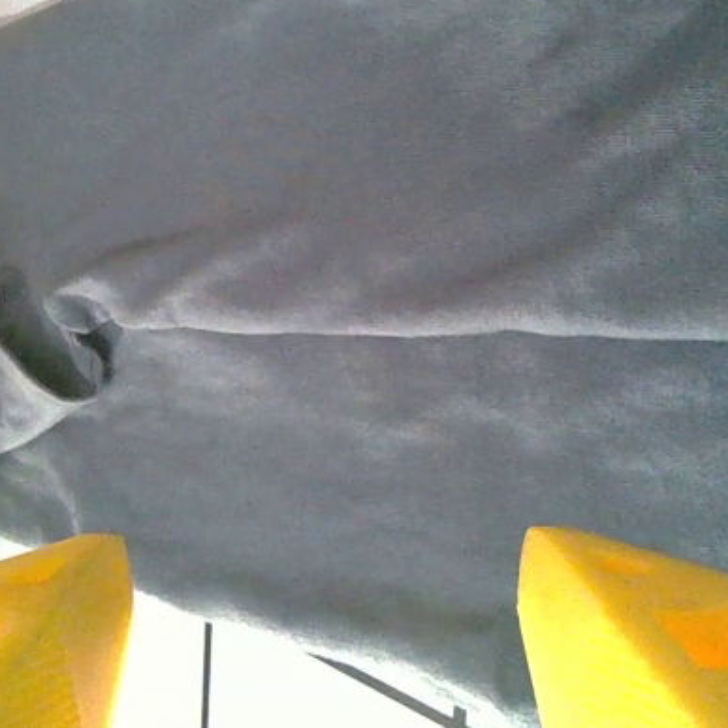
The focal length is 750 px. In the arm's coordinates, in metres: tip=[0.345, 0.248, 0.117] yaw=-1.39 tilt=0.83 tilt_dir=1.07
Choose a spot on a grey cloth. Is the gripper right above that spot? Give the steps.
Grey cloth: pixel (456, 204)
Going straight down, the gripper lands at: (610, 445)
Gap right in the image ≈ -0.036 m
Gap up in the image ≈ 0.059 m
Image right, in the arm's axes = (cos(yaw), sin(yaw)) = (cos(-1.39), sin(-1.39)) = (0.180, -0.984)
Image up, in the arm's axes = (-sin(yaw), cos(yaw)) = (0.984, 0.180)
Move = gap right × image right + gap up × image up = -0.036 × (0.180, -0.984) + 0.059 × (0.984, 0.180) = (0.052, 0.046) m
Target = tip + move = (0.345, 0.248) + (0.052, 0.046) = (0.397, 0.294) m
Distance to move = √(0.052² + 0.046²) = 0.069 m
Lined up (within 0.02 m)? 0.069 ≥ 0.02, so no
